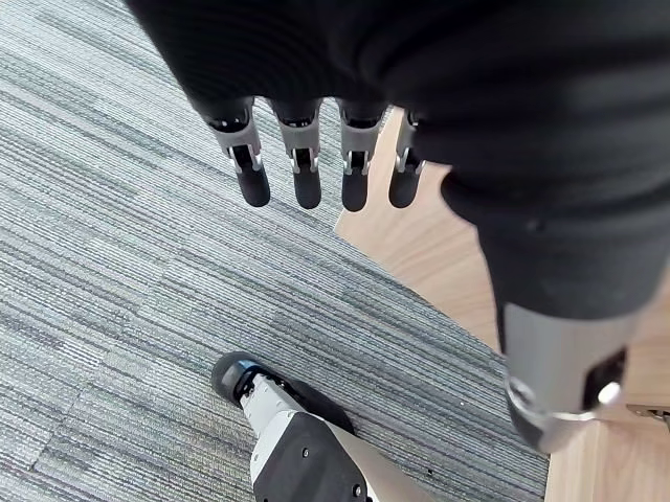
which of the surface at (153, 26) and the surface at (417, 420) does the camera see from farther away It's the surface at (417, 420).
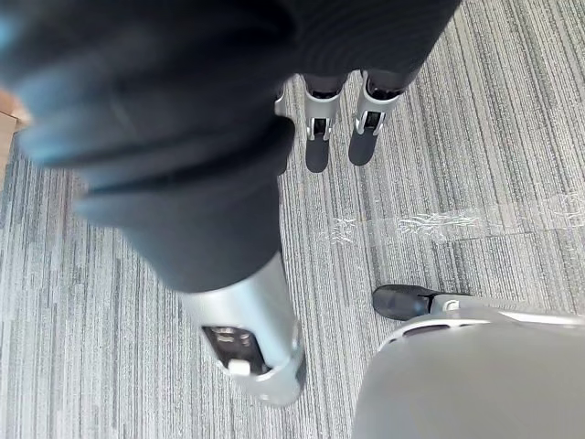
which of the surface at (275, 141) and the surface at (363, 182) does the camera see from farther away It's the surface at (363, 182).
